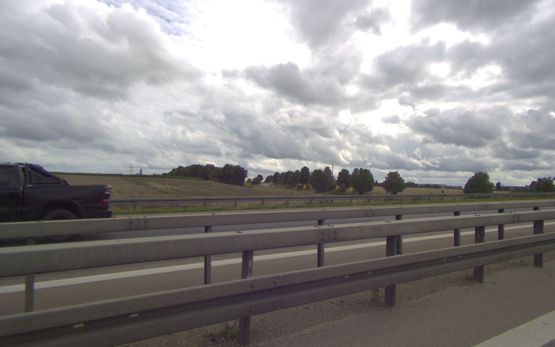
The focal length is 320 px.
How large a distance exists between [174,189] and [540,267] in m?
8.90

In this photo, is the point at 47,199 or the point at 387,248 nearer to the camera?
the point at 387,248

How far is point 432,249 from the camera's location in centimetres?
684

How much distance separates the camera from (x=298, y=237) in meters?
3.17

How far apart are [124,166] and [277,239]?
7608mm

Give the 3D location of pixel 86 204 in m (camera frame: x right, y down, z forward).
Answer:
(-4.99, 0.78, 8.30)

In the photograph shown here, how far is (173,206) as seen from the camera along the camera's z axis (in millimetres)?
9499

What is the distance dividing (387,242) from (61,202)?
8270 mm

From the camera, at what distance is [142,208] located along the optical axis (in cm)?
911

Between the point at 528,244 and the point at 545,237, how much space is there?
0.82 m

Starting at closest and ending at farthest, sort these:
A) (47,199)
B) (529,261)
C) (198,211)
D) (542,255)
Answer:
(198,211), (529,261), (542,255), (47,199)

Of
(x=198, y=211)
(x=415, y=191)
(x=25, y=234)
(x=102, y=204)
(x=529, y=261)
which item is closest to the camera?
(x=25, y=234)

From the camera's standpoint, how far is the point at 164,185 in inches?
377

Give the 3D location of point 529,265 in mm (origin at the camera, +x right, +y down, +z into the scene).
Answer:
(4595, 1616, 5746)

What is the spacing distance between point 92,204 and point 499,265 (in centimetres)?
930

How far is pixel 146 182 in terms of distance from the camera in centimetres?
929

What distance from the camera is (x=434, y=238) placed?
27.0ft

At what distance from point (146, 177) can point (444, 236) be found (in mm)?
8527

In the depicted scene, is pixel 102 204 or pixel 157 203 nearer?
pixel 102 204

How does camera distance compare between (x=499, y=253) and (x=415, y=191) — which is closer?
(x=499, y=253)

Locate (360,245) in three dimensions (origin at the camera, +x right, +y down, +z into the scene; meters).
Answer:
(1.90, 1.59, 7.25)

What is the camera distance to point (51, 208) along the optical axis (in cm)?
799

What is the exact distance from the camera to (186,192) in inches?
386
